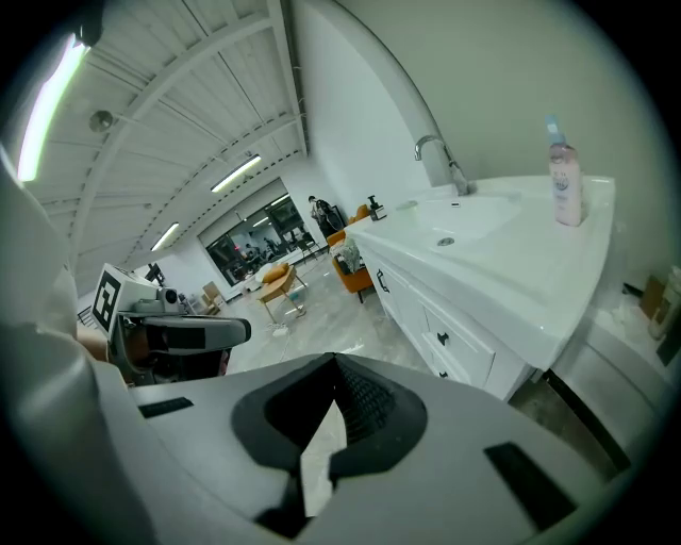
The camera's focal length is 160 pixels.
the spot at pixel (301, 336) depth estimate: 155.7 cm.
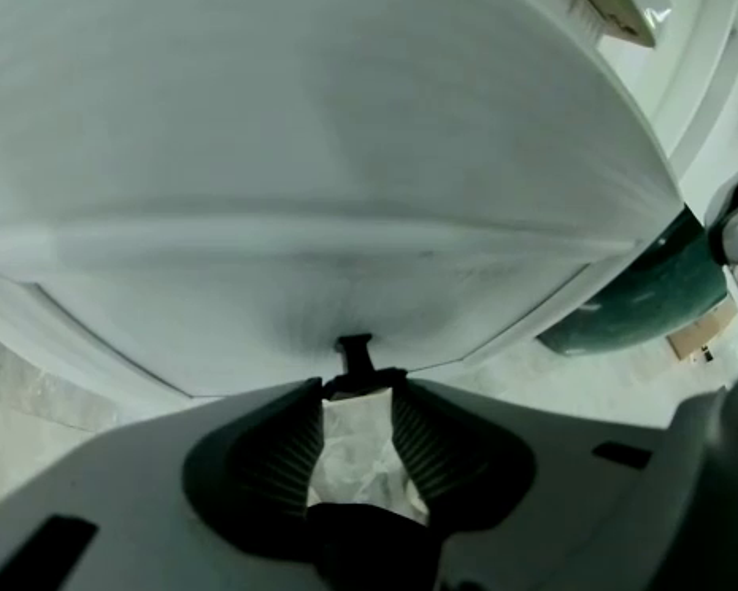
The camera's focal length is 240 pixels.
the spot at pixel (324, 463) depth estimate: 50.3 cm.
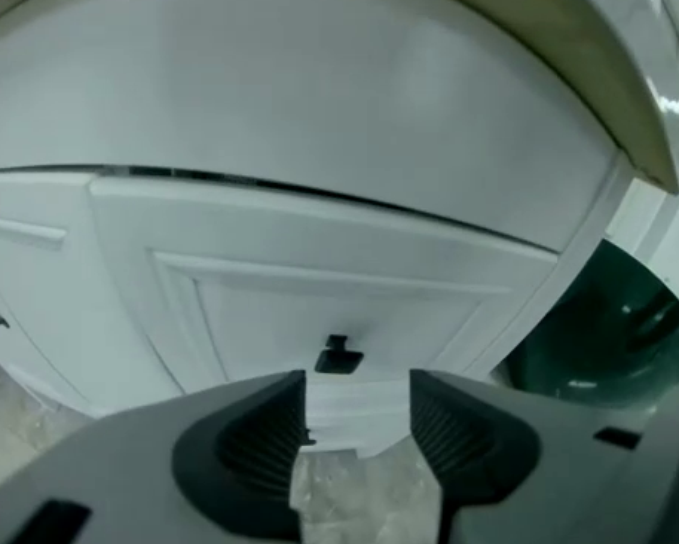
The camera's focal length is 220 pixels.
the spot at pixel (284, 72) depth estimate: 6.0 cm.
